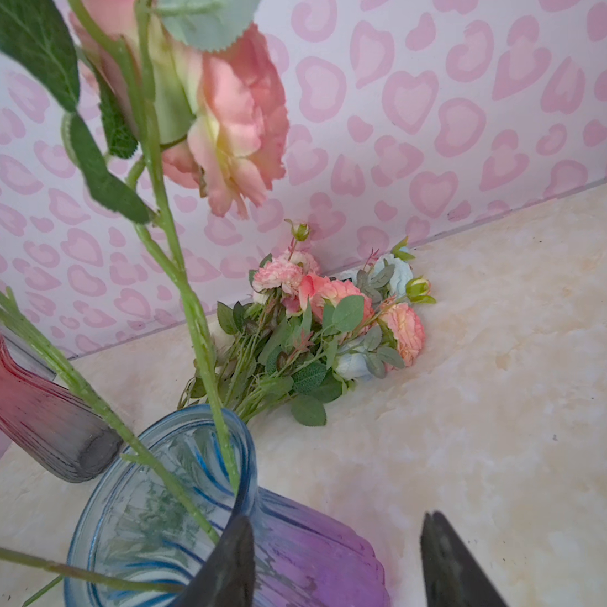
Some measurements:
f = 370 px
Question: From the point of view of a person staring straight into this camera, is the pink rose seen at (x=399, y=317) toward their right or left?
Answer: left

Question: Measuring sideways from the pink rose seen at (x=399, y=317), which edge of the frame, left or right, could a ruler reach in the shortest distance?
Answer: right

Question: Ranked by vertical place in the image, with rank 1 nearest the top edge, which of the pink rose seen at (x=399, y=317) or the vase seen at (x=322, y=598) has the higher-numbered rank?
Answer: the vase

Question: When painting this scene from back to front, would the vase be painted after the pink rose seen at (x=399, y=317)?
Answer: yes

